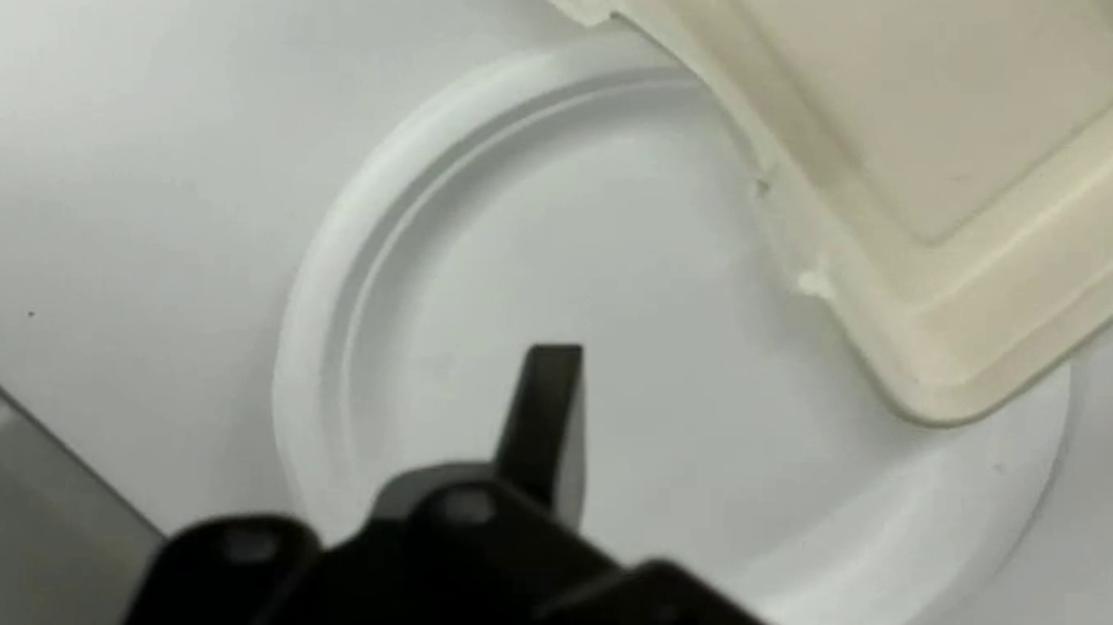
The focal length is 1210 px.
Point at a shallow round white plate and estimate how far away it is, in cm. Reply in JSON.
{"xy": [543, 221], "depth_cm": 34.2}
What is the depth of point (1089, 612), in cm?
40.8
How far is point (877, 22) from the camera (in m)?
0.318
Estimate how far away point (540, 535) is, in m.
0.111
